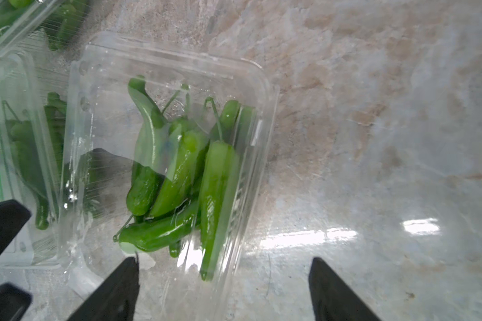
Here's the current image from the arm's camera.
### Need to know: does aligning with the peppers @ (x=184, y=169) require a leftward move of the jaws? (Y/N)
Y

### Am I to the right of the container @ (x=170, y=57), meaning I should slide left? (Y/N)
Y

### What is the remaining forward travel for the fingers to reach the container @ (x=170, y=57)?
5.7 inches

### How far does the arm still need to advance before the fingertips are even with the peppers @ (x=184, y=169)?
2.9 inches

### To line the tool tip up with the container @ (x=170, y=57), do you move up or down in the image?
up

